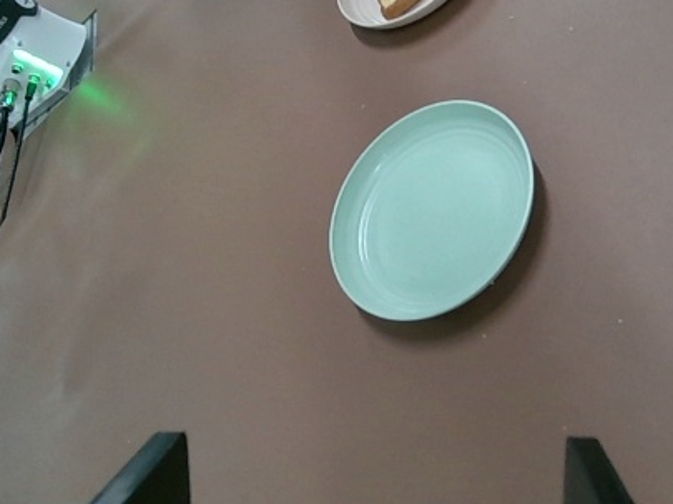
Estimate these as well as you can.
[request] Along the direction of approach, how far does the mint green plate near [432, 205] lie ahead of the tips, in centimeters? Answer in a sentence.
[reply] Along the gripper's pointing direction, the mint green plate near [432, 205] lies ahead of the fingertips by 39.7 cm.
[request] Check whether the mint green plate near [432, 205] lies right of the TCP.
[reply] yes
